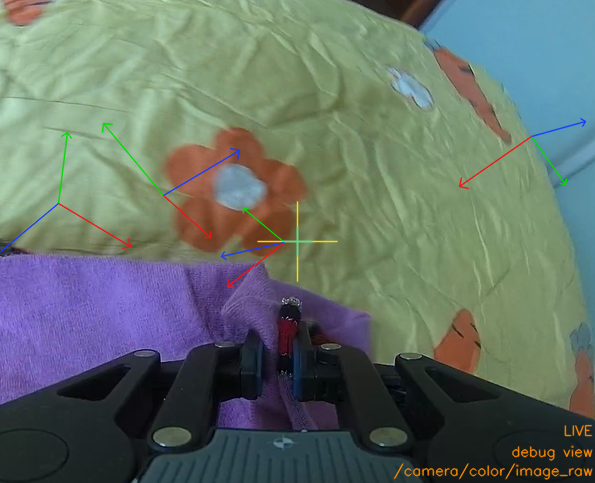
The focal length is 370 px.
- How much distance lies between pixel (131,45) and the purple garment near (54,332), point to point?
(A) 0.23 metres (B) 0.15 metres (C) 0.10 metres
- (A)
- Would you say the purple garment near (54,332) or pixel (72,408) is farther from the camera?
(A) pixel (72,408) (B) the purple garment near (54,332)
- (B)
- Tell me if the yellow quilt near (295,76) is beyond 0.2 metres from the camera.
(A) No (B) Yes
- (B)
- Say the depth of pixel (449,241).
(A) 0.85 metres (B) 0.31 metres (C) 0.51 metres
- (B)
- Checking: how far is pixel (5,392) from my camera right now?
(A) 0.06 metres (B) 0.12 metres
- (B)
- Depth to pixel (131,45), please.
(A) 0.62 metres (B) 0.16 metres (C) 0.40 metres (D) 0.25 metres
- (D)
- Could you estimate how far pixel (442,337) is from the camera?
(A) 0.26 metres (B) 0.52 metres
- (A)
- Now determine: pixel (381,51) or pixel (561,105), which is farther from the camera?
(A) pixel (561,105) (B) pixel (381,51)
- (A)
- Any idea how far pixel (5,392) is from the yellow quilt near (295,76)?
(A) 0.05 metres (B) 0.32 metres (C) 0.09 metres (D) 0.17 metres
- (B)
